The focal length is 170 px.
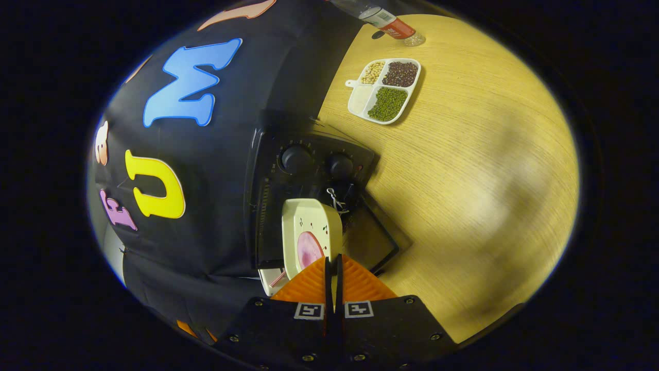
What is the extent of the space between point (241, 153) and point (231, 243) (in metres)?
0.447

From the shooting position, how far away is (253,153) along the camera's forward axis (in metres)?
0.182

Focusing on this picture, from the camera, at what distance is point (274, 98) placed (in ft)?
1.290

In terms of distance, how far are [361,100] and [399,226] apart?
268 mm

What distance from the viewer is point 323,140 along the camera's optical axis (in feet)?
0.654

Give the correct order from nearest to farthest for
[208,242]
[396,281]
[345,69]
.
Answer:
[396,281]
[345,69]
[208,242]

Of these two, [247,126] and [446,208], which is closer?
[446,208]

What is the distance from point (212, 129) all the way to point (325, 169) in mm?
414

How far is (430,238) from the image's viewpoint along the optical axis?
7.09 inches

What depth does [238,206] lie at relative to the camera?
22.23 inches

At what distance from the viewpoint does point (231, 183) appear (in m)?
0.505

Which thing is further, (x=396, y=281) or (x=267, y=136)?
(x=396, y=281)

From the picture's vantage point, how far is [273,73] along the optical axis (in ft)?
1.107

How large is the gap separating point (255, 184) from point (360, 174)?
6.39 inches

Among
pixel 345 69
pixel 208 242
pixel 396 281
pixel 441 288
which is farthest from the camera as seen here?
pixel 208 242

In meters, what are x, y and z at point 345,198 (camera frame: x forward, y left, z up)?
(0.259, -0.023, -0.017)

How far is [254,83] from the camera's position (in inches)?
13.33

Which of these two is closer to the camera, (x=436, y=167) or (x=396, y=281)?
(x=436, y=167)

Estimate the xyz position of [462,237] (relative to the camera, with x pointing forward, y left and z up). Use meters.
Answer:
(0.139, -0.155, -0.064)

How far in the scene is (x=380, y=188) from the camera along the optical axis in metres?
0.266

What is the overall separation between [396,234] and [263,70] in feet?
1.811

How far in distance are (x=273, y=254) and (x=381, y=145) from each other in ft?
1.044

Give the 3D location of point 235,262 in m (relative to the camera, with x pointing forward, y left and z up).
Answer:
(0.617, 0.454, -0.393)
